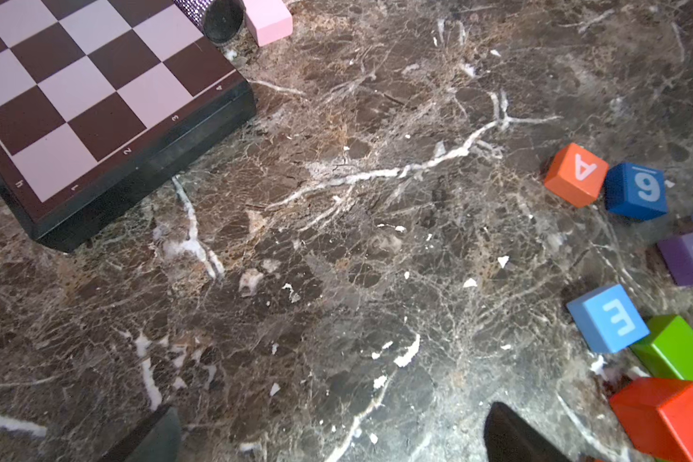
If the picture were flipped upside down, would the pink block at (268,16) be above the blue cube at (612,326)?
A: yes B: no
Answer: B
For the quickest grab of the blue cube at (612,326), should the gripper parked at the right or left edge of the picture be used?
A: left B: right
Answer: B
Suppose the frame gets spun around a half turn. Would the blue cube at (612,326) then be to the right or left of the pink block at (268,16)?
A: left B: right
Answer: A
